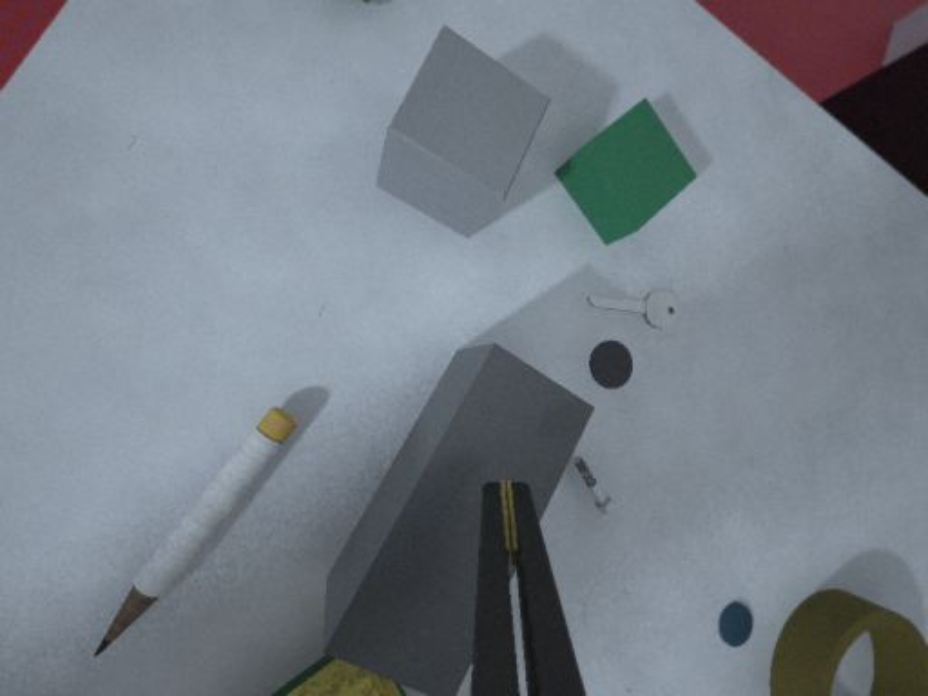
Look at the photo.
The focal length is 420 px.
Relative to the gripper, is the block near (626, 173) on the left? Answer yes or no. no
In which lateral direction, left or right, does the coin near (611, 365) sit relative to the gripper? Right for the coin near (611, 365).
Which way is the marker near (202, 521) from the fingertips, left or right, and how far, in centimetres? About 10 centimetres to the left.
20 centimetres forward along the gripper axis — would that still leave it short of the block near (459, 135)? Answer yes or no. no
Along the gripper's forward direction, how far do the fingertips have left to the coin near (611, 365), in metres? 0.09 metres along the approach axis.
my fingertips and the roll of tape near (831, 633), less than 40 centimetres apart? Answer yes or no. yes
